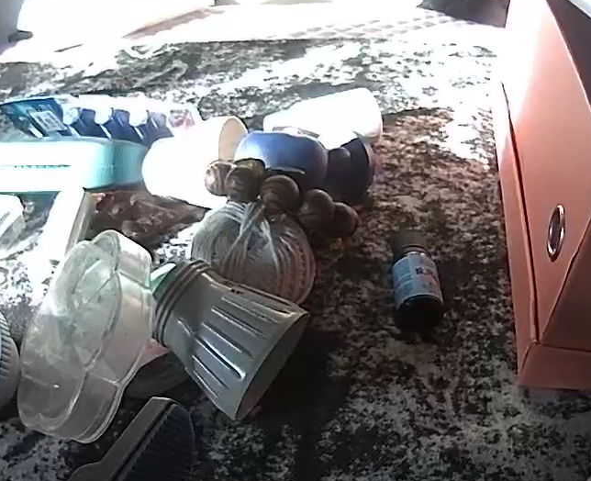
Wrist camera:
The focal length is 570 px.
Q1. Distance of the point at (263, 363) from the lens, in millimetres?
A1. The camera is 226 millimetres from the point at (263, 363).

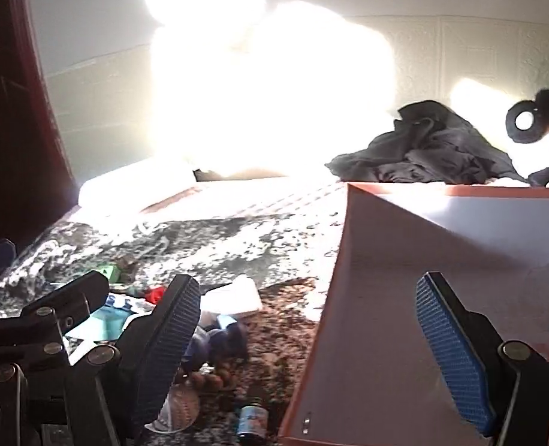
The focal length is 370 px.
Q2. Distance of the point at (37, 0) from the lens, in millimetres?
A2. The camera is 706 millimetres from the point at (37, 0).

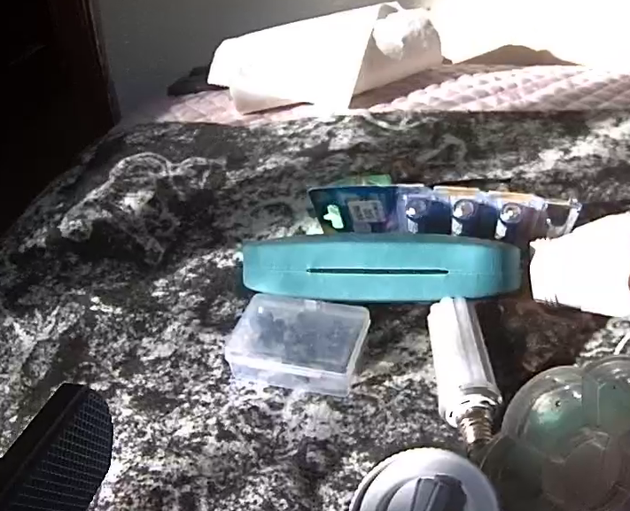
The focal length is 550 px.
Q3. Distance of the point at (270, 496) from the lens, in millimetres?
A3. The camera is 285 millimetres from the point at (270, 496).

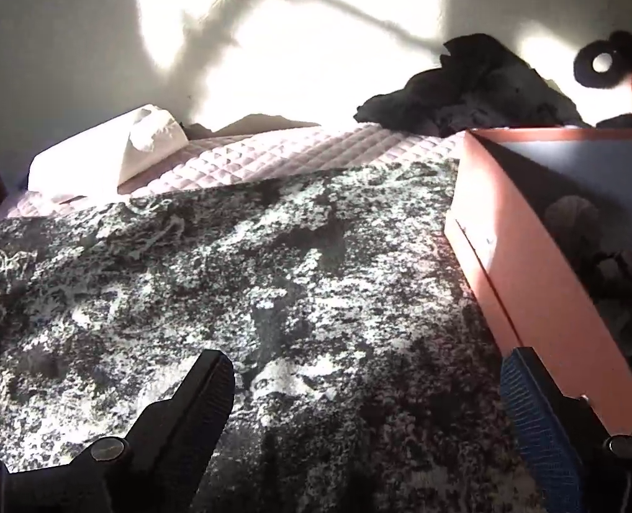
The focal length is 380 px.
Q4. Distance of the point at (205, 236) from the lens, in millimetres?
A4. The camera is 504 millimetres from the point at (205, 236).

